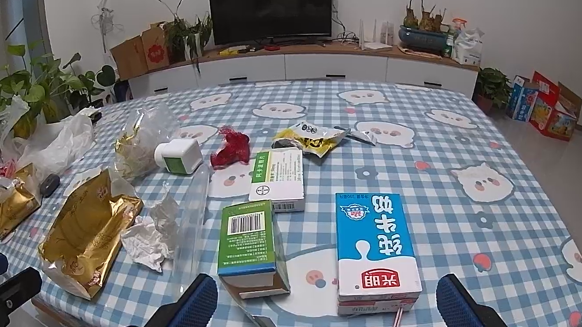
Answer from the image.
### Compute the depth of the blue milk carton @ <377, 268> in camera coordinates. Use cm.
20.5 centimeters

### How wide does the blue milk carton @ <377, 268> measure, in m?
0.062 meters

